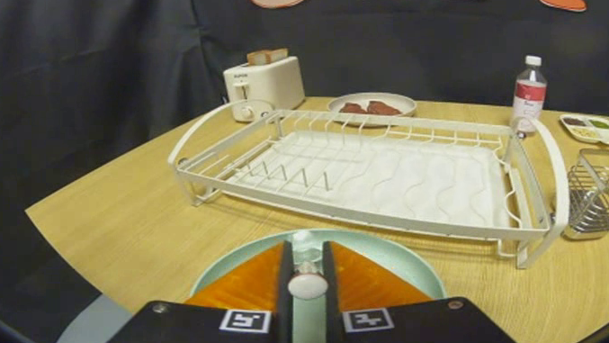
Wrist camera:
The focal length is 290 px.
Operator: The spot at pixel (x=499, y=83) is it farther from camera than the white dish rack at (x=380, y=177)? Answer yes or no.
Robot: yes
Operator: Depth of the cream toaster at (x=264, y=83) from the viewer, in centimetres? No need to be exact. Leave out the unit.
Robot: 61
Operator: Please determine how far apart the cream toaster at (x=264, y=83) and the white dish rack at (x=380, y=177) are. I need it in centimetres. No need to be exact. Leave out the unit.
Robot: 36
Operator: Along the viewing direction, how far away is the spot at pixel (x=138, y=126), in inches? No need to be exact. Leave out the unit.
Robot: 38
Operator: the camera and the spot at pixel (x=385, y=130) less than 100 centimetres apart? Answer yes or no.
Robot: yes
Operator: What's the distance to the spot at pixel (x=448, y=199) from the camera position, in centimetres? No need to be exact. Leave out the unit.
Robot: 34
